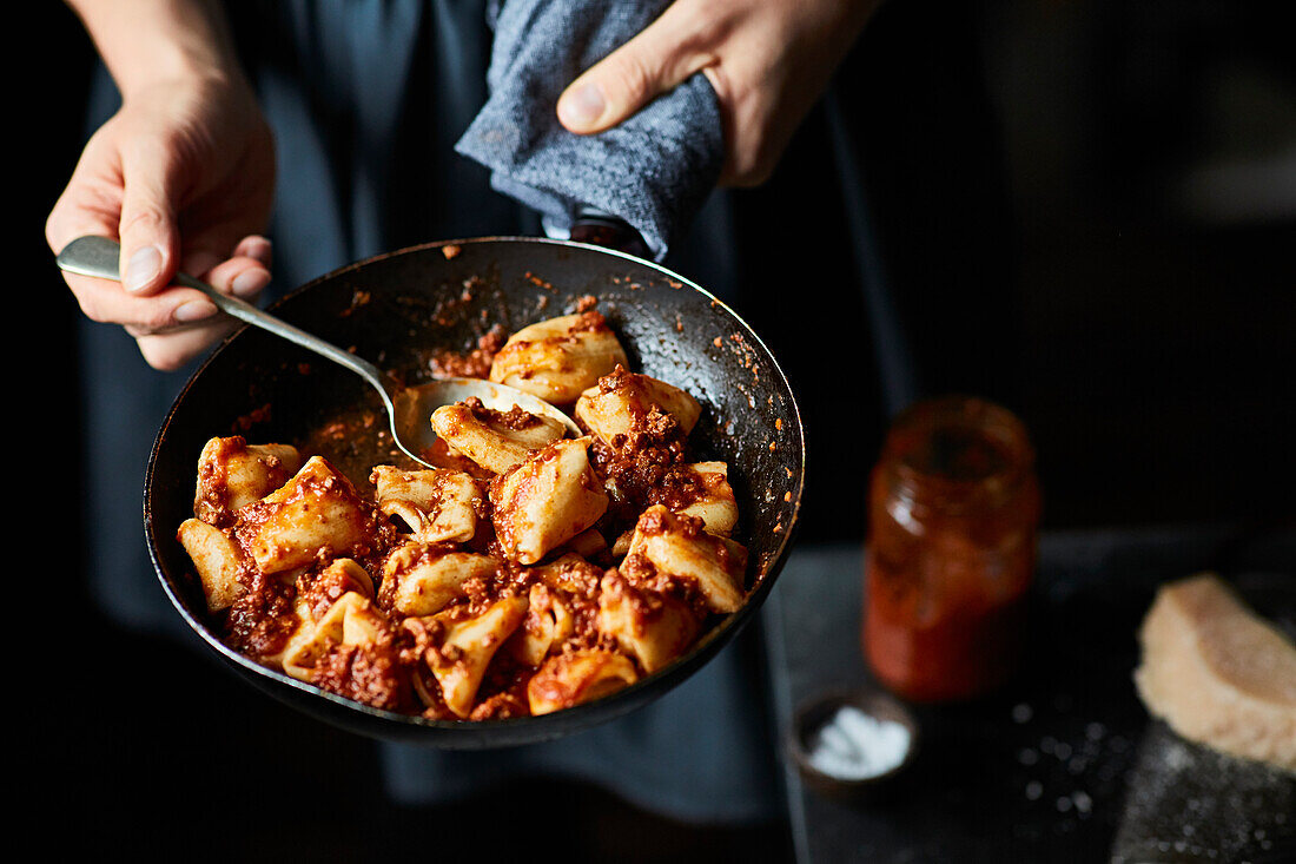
- Going by depth from the camera, is the surface at 888,137 the nearer one relative to the black frying pan located at 455,321?
- No.
- distance from camera to the glass jar located at 949,549, in centimeters?
- About 77.3 centimeters.
- Looking at this photo, what's the depth of the metal spoon located at 391,391, in centimeters?
- About 61.9 centimeters.
